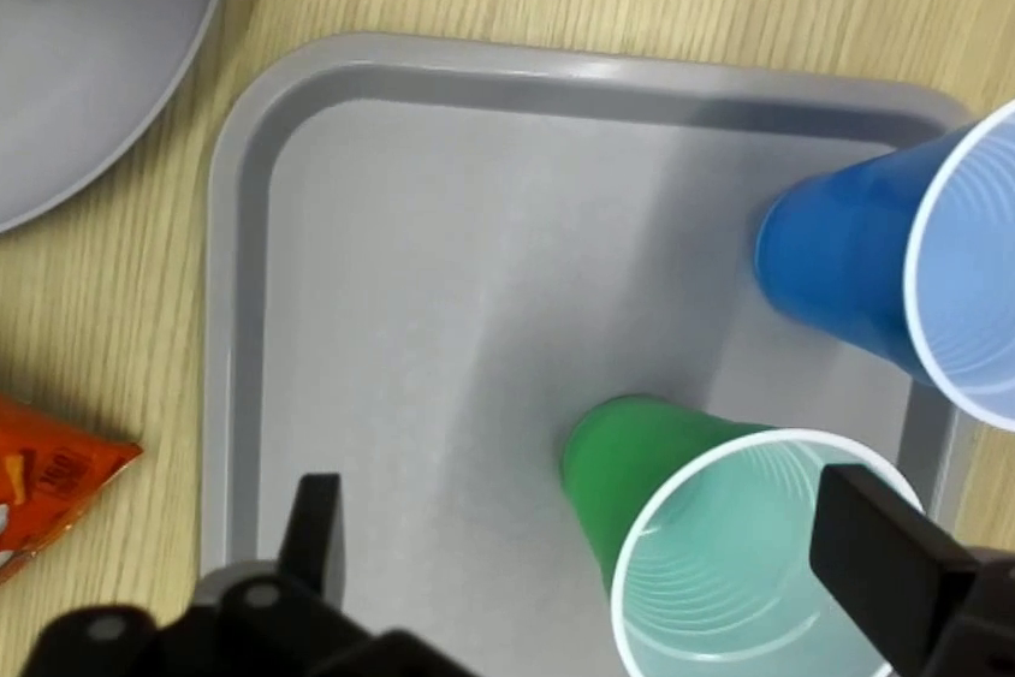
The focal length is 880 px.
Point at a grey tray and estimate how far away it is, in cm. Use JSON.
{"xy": [488, 202], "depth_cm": 32.9}
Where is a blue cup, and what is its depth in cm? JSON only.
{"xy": [969, 254], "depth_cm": 31.1}
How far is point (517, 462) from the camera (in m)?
0.353
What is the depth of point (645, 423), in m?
0.300
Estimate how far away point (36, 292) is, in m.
0.321
